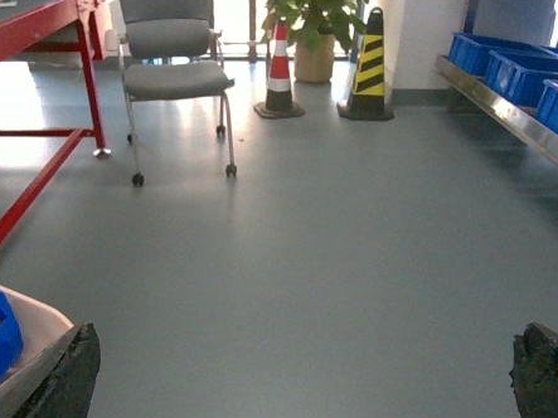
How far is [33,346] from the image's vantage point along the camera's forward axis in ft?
0.888

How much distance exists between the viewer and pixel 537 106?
240.7cm

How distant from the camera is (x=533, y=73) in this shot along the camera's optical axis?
2366 mm

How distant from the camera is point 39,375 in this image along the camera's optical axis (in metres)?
0.078

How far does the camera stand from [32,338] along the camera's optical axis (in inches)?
10.72

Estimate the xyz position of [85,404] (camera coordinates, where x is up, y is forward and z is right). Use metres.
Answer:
(-0.037, 0.091, -0.036)

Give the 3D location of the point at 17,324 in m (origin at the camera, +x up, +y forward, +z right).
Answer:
(-0.065, 0.271, -0.147)

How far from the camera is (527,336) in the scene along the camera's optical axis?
0.316 feet

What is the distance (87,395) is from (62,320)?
0.669ft

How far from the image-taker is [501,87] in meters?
2.588

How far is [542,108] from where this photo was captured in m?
2.229

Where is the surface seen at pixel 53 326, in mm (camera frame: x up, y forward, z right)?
(-66, 273, -127)

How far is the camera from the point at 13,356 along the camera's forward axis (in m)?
0.253
